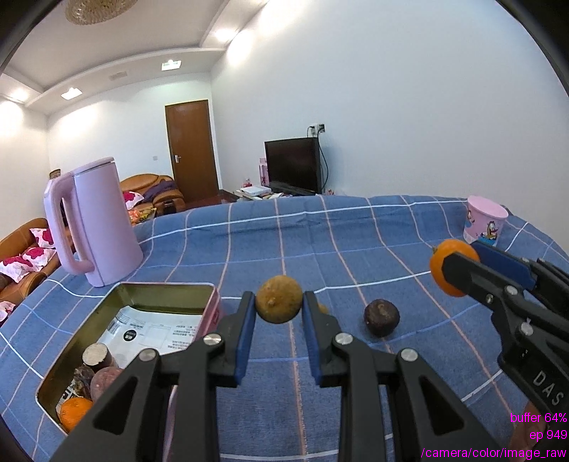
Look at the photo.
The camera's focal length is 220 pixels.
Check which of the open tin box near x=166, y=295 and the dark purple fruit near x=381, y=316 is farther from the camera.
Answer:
The open tin box.
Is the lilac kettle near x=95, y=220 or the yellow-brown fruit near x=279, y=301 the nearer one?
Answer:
The yellow-brown fruit.
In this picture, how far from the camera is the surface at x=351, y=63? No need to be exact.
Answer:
1.04 m.
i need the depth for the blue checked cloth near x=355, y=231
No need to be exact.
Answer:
0.37 m.
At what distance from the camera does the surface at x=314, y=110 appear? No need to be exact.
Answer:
1.52 m.
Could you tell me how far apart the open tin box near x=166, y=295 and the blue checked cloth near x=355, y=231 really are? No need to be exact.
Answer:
0.32 m.
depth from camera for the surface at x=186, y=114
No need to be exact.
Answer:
3.41 m.
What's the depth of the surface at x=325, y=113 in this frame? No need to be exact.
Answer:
1.44 m.
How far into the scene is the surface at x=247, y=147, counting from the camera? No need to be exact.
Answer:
2.76 m.
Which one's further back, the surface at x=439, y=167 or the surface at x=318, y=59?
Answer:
The surface at x=318, y=59.
